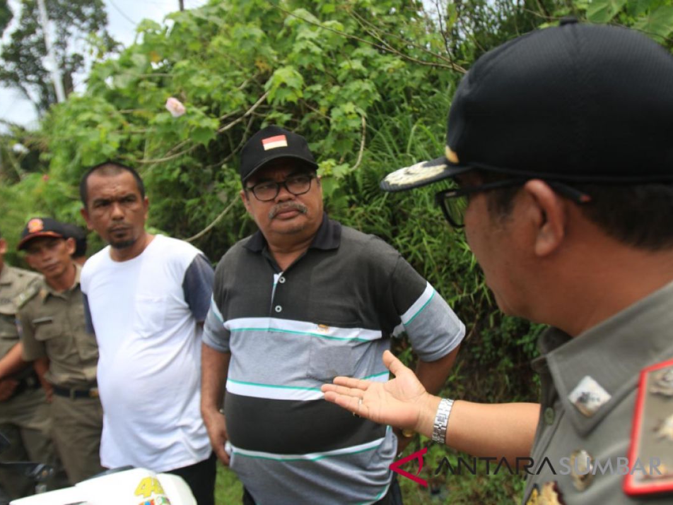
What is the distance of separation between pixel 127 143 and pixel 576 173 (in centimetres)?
497

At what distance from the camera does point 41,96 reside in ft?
108

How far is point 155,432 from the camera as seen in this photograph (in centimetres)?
272

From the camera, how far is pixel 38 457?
374cm

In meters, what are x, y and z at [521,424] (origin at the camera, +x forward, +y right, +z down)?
(1.42, 0.45, 0.42)

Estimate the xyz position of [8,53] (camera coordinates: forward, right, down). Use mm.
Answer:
(32379, -18625, -11301)

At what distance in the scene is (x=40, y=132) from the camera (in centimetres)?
775

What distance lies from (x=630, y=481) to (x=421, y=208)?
3143 millimetres

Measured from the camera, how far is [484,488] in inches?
134

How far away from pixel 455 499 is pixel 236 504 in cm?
147

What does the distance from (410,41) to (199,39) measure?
1987 mm

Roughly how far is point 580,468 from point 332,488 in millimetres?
1369

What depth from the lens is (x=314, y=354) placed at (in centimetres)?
212

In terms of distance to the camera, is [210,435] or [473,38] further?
[473,38]

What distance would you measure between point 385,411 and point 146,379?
1663 mm

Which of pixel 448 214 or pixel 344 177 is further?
pixel 344 177

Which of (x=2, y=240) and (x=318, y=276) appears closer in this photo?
(x=318, y=276)

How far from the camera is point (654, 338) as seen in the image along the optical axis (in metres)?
0.85

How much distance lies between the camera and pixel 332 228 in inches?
92.4

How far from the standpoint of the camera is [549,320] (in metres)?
1.04

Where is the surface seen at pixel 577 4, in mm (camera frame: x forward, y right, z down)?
(3724, 1528, -1575)

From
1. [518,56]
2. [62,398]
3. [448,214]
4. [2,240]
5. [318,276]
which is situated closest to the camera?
[518,56]

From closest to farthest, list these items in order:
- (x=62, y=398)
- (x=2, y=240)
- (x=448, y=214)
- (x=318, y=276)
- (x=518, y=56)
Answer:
1. (x=518, y=56)
2. (x=448, y=214)
3. (x=318, y=276)
4. (x=62, y=398)
5. (x=2, y=240)
